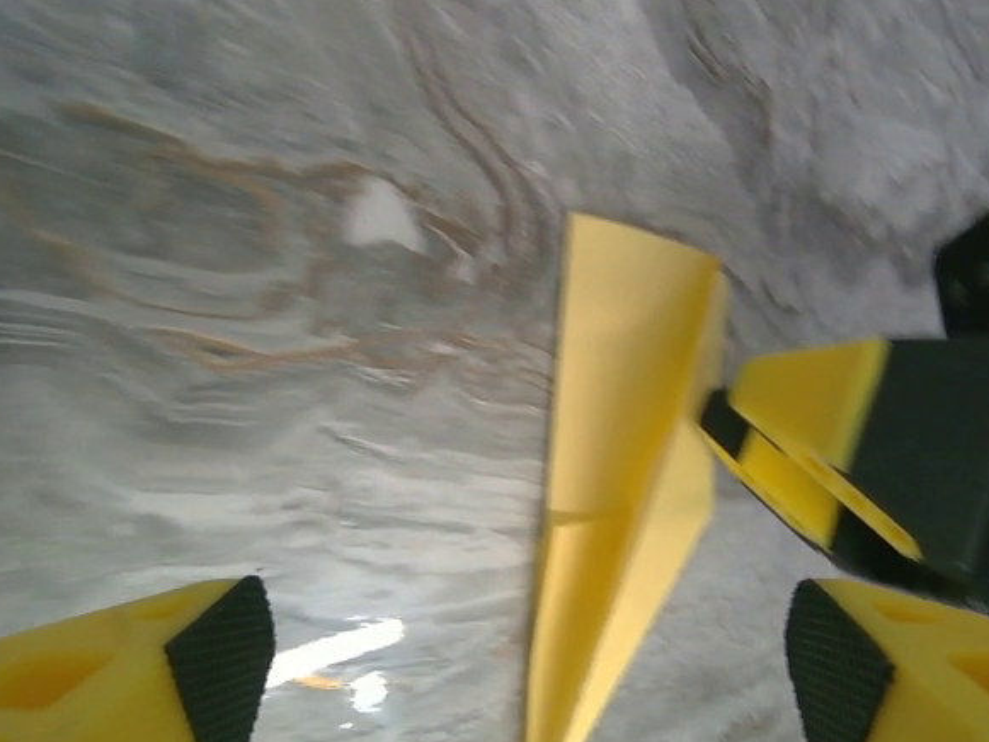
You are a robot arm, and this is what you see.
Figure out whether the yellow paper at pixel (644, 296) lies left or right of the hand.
Right, I think.
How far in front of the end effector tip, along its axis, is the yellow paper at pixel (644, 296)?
Approximately 15.6 cm.
